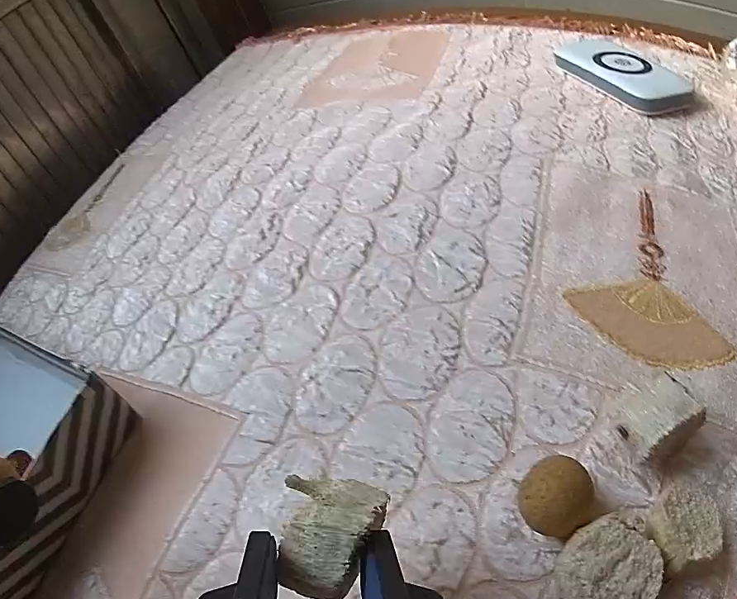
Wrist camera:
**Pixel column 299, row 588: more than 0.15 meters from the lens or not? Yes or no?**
no

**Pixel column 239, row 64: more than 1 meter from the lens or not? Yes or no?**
no

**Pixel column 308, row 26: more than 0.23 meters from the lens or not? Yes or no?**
yes

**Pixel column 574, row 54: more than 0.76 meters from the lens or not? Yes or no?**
no

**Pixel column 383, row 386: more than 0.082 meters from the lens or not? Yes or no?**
yes

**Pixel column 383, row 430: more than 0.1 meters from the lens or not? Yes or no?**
yes

